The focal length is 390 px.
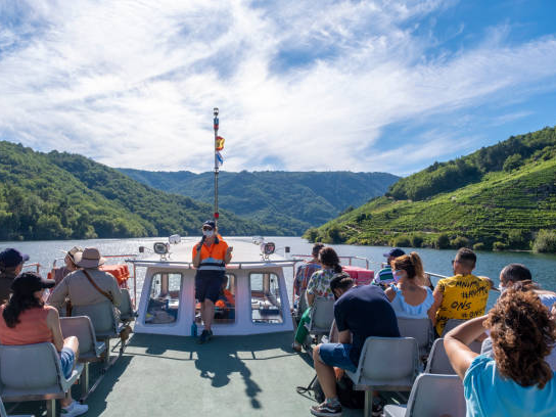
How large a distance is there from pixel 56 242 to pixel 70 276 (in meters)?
75.6

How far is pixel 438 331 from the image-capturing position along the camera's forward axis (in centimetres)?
415

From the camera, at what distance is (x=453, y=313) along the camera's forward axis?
4063 mm

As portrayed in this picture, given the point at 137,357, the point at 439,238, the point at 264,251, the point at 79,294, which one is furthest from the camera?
the point at 439,238

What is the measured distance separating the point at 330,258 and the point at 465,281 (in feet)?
4.92

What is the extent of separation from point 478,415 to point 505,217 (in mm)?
82036

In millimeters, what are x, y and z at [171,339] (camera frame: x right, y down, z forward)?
(-1656, 2036, 5981)

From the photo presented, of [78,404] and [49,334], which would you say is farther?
[78,404]

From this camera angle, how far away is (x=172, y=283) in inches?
342

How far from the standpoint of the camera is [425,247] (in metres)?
73.5

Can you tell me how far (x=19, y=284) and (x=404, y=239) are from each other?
79200mm

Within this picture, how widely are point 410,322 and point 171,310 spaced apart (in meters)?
4.08

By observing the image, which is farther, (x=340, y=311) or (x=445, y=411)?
(x=340, y=311)

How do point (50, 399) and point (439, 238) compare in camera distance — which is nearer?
point (50, 399)

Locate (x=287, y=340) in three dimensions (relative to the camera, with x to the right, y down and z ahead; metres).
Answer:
(0.15, 2.06, 6.03)

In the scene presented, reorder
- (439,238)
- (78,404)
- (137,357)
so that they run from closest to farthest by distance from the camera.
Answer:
(78,404) < (137,357) < (439,238)

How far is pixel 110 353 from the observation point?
5319 mm

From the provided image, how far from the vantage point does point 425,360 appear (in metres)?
3.97

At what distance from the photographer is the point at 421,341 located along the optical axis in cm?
388

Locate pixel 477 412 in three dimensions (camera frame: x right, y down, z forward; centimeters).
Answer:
(89, 91, 175)

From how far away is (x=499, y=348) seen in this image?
63.2 inches

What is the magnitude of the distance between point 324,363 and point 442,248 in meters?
73.8

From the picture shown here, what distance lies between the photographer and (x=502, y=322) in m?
1.61
